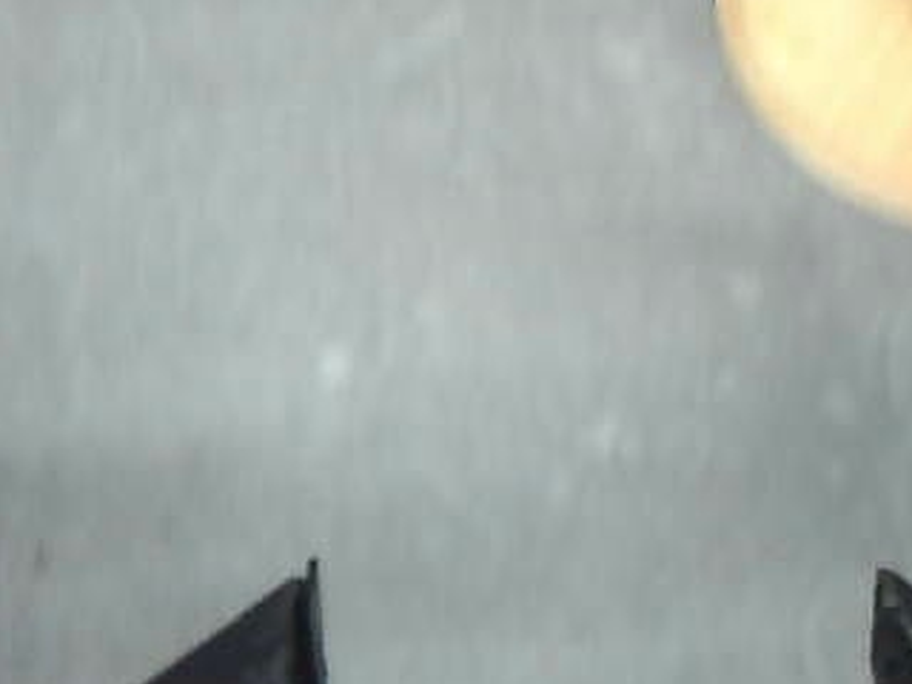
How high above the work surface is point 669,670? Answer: 0.0 in
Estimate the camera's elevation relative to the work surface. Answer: 13.0 in
